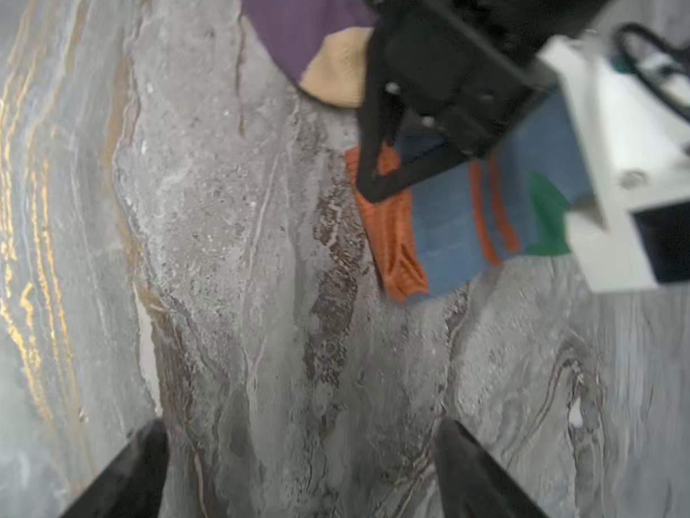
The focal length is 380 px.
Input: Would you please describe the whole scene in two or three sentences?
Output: A grey marbled surface with brown and gold veins fills most of the view, with the blurry tips of a dark gripper at the bottom edge. Near the top lie a blue sock with orange and green parts and a purple fabric item with a tan patch. A black mechanical arm with a white attachment reaches in from the upper right, over the blue sock.
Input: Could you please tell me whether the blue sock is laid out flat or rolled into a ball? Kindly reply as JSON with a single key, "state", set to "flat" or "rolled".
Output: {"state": "flat"}
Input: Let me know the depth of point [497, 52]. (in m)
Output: 0.111
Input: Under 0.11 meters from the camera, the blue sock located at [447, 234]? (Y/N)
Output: N
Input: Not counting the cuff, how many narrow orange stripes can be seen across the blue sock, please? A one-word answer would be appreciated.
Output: Two
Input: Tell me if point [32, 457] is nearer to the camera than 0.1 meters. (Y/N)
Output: N
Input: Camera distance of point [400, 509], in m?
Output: 0.241
